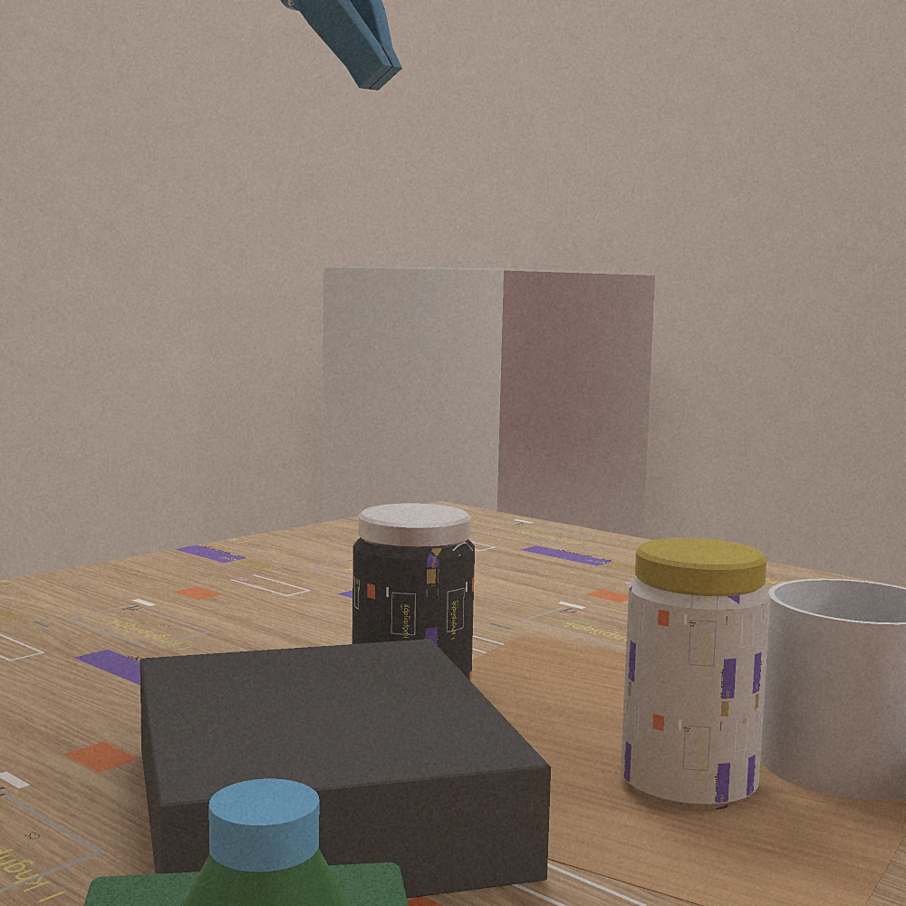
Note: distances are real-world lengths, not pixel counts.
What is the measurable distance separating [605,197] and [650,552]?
8.463 feet

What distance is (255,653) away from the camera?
63.0cm

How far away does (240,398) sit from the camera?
3.051m

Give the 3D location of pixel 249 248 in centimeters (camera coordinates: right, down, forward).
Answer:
(-50.7, -50.9, 299.9)

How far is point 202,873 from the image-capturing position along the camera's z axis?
0.329m

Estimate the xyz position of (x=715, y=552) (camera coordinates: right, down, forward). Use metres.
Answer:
(0.126, 0.048, 0.578)

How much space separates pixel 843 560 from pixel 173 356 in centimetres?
183.9

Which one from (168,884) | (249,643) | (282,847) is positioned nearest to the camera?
(282,847)

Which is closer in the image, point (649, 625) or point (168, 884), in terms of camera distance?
point (168, 884)

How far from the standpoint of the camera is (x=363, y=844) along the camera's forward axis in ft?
1.555

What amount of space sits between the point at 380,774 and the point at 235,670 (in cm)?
14.7

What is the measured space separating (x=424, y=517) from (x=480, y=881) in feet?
0.852

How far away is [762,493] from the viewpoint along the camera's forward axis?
318.1cm

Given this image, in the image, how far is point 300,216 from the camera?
9.832 ft

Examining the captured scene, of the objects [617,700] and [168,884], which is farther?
[617,700]

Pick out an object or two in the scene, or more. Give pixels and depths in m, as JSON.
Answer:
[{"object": "box", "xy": [363, 756], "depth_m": 0.498}]

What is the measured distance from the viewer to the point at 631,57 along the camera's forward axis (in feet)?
9.833

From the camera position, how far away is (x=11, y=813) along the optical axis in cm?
55.3
